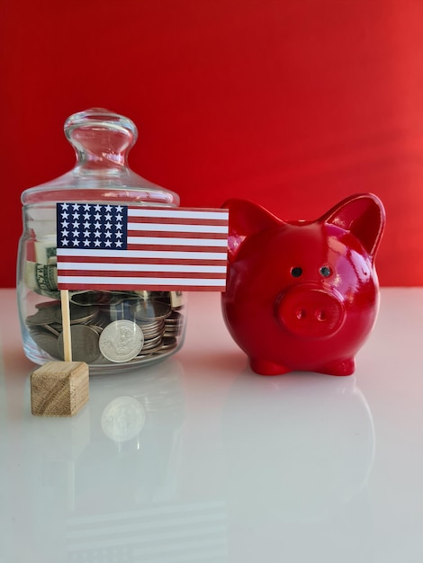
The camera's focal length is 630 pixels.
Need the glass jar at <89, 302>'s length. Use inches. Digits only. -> 5.7
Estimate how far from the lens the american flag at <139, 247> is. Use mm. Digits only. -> 330
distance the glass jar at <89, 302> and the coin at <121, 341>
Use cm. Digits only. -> 2.8
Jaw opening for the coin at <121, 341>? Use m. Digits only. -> 0.024
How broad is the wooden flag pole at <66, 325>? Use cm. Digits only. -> 0.4
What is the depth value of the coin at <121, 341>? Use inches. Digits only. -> 13.1
